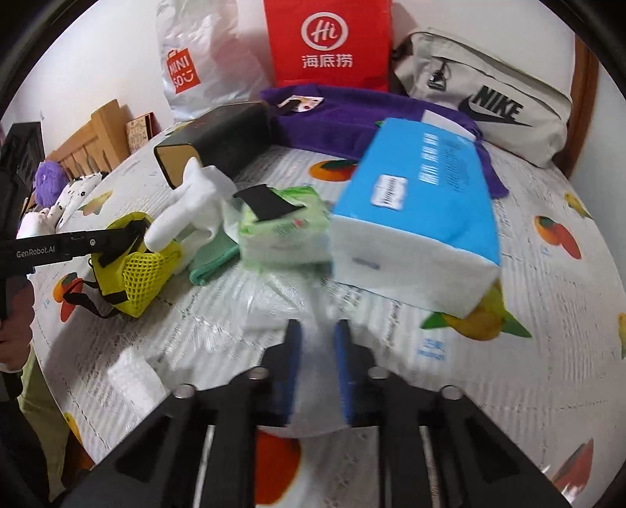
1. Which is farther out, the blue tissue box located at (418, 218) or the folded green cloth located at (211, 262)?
When the blue tissue box located at (418, 218) and the folded green cloth located at (211, 262) are compared by camera distance, the farther is the folded green cloth.
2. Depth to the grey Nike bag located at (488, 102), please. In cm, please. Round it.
The camera is separated from the grey Nike bag located at (488, 102) by 24cm.
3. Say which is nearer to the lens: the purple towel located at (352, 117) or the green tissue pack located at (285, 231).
From the camera's viewpoint, the closer of the purple towel located at (352, 117) and the green tissue pack located at (285, 231) is the green tissue pack.
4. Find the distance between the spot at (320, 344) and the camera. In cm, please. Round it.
Measured from the camera, the spot at (320, 344) is 12cm away.
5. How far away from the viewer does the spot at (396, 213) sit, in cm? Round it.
From the lens, the spot at (396, 213) is about 10cm away.
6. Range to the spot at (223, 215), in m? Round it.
The camera sees the spot at (223, 215) at a depth of 0.16m.
